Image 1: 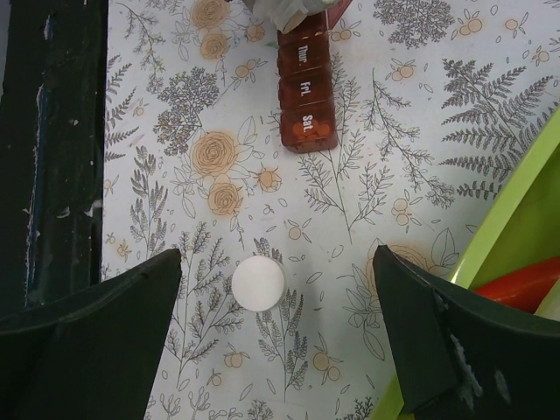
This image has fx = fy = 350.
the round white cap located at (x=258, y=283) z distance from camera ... 0.238 meters.
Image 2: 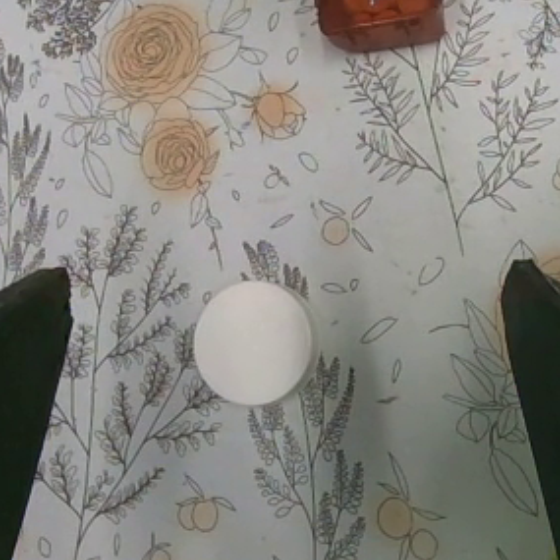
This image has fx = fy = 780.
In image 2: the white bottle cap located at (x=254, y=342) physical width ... 0.039 meters.
